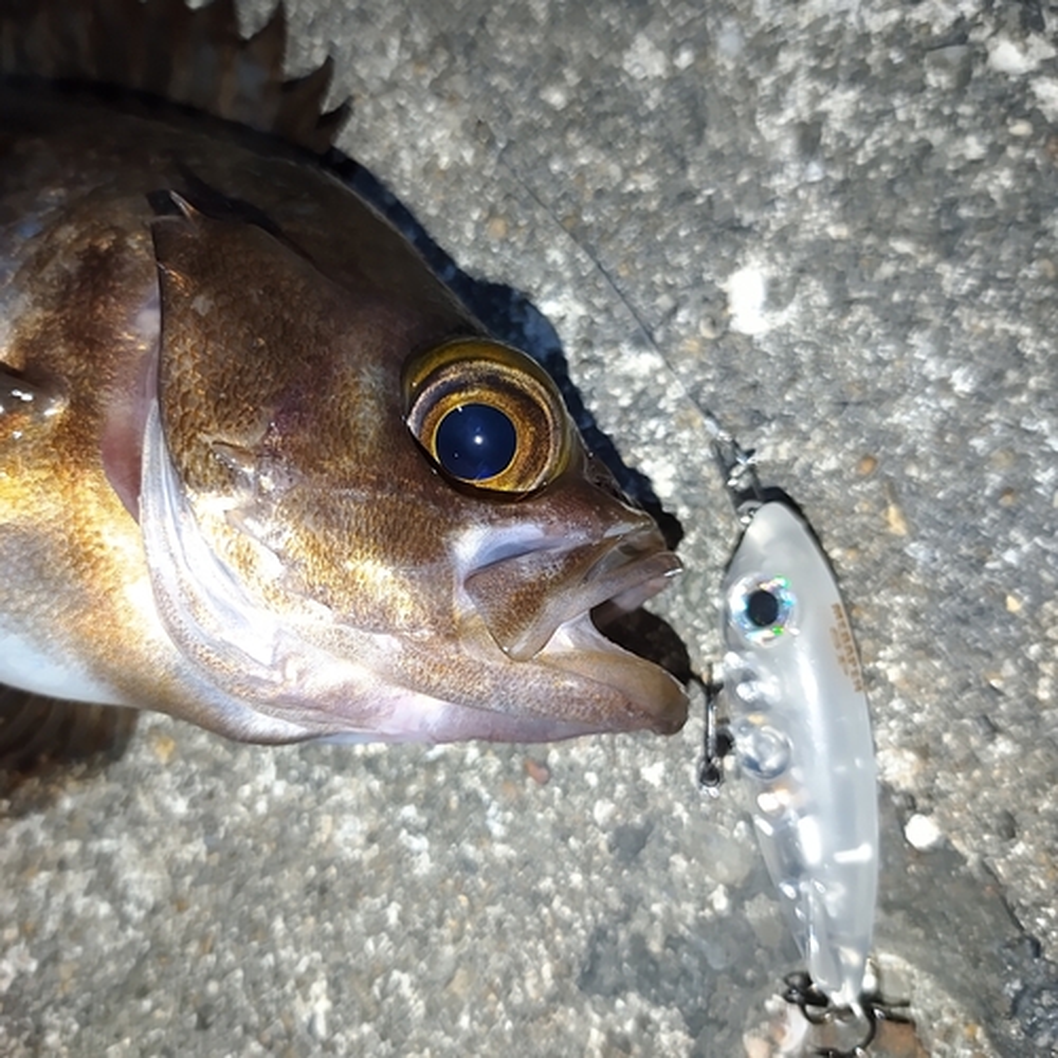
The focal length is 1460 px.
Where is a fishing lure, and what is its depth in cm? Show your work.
Position in the image: (800, 743)
Endpoints: (712, 420), (851, 1054)
Size in the image = √((851 - 712)² + (1054 - 420)²) = 649 px
Physical size ≈ 6.3 cm
Distance from the camera = focal length × physical size / size in the image = 1460 × 6.3 / 649 = 14.2 cm
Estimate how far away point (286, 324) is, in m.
0.111
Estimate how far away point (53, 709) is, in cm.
14.2
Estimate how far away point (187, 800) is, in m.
0.149
